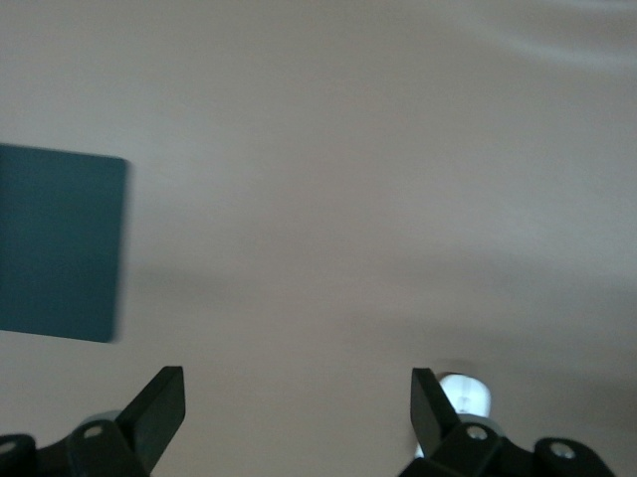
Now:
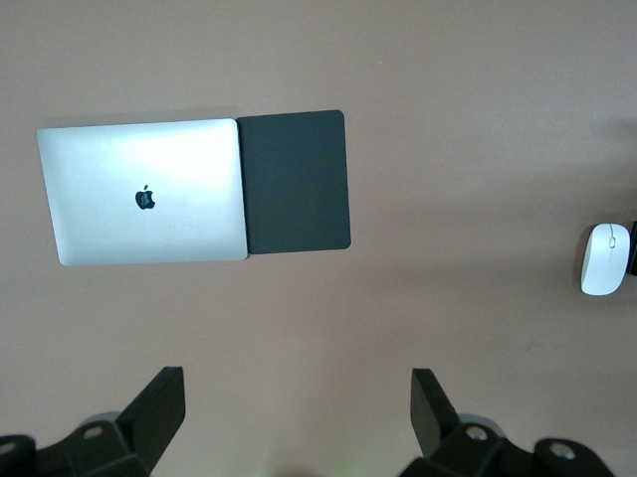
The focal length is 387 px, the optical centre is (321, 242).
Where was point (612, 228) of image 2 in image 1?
[467, 383]
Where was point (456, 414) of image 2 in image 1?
on the gripper
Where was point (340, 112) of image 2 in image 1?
[127, 162]
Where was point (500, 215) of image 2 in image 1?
[323, 336]
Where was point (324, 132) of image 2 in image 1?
[102, 184]
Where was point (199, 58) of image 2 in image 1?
out of view
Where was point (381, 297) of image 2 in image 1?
hidden
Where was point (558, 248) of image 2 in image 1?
[397, 396]
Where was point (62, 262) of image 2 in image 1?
out of view
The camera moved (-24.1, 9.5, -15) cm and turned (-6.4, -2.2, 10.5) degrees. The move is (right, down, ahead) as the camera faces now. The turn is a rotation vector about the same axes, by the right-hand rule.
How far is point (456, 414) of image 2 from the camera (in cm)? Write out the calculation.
Match in image 1: it moves with the camera, so can't triangulate
Depth by eye ≈ 11.7 cm
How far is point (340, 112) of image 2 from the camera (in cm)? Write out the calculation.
Match in image 1: (127, 162)
Lens distortion: small
Without the rotation = (127, 162) rotated by (6.4, 2.2, -10.5) degrees = (126, 154)
Shift in x = 126 - 340 = -214 px
Pixels from centre = 126 - 321 = -195 px
Depth = (focal length × move right - pixels from centre × move ahead) / shift = (387 × (-24.1) - (-195) × (-15)) / (-214) = (-9326.7 - 2925) / (-214) = -12251.7 / (-214) = 57.3 cm
